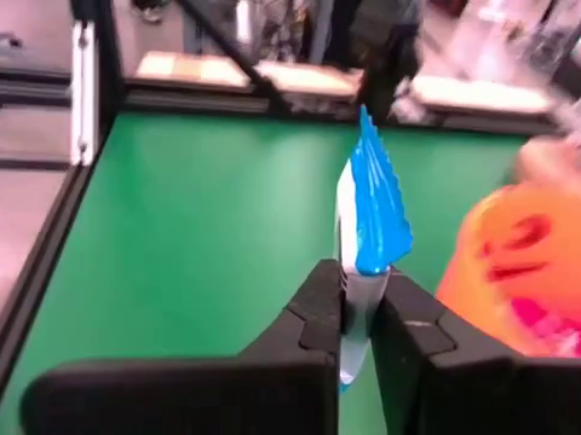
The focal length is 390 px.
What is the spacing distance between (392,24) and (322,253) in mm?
298

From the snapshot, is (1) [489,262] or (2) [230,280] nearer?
(1) [489,262]

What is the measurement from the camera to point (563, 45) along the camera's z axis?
3336 millimetres

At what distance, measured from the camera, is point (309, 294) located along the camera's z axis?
82 mm

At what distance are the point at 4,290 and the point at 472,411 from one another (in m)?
0.375

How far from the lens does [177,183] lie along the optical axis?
1.422ft

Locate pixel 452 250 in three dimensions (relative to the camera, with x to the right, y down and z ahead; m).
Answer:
(0.172, 0.035, 0.408)

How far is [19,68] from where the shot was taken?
0.533m

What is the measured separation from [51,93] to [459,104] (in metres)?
0.587

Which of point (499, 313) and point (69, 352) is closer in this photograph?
point (499, 313)

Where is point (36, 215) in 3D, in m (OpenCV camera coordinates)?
(-0.250, -0.002, 0.403)

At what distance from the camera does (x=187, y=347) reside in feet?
0.995

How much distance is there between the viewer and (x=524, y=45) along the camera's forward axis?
3.497 metres

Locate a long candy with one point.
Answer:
(368, 218)

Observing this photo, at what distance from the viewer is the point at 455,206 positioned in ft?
1.512

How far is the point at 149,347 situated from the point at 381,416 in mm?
179

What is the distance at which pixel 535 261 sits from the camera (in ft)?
1.017

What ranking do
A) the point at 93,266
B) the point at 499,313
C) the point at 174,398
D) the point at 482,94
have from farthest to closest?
1. the point at 482,94
2. the point at 93,266
3. the point at 499,313
4. the point at 174,398
